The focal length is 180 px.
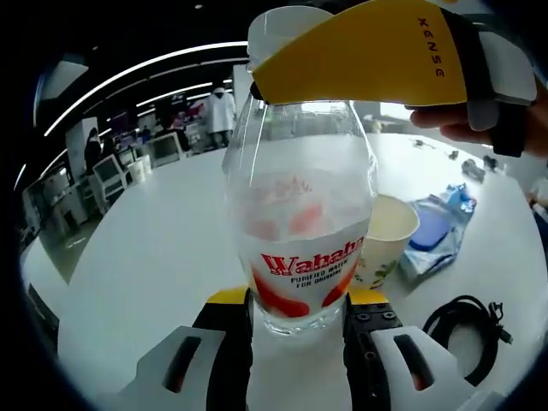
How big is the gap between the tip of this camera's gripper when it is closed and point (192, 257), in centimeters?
15.1

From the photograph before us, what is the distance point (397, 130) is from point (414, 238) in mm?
2413

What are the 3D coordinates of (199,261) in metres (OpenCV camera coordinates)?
(-0.114, 0.063, 0.200)

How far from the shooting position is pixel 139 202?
36.2cm

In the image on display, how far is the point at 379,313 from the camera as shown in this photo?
7.0cm

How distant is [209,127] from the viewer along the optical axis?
84.55 inches

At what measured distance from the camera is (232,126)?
2295mm

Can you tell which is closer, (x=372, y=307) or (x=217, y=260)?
(x=372, y=307)

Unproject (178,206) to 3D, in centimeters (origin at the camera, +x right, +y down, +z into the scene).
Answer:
(-23.4, -0.9, 32.4)

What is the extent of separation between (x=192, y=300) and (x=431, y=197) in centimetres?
41.4

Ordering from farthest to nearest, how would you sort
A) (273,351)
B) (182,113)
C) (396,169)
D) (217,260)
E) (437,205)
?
1. (182,113)
2. (396,169)
3. (437,205)
4. (217,260)
5. (273,351)

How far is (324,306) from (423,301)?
0.135 meters

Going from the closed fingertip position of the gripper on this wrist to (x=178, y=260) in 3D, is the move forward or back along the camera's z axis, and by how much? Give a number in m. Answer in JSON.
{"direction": "forward", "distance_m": 0.075}

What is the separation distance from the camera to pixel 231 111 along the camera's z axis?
2.169 meters

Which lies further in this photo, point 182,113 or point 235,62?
point 235,62

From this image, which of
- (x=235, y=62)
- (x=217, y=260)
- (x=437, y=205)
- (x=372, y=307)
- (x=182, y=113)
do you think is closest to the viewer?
(x=372, y=307)

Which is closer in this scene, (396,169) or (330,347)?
(330,347)

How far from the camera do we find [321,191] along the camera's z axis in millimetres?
57

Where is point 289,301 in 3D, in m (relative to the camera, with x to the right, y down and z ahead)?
(-0.001, 0.041, 0.076)

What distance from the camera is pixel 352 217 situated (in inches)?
2.39

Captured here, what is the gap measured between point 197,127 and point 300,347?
295.2 cm

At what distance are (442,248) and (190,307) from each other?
0.314 metres

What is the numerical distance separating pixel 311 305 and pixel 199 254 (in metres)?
0.185

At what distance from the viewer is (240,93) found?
164.85 inches

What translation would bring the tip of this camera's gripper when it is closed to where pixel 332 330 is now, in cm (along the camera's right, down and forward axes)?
(3.7, 5.0, 0.2)

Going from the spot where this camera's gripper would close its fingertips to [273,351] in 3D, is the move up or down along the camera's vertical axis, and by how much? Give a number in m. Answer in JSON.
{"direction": "down", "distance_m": 0.061}

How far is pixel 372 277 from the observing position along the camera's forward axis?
131 mm
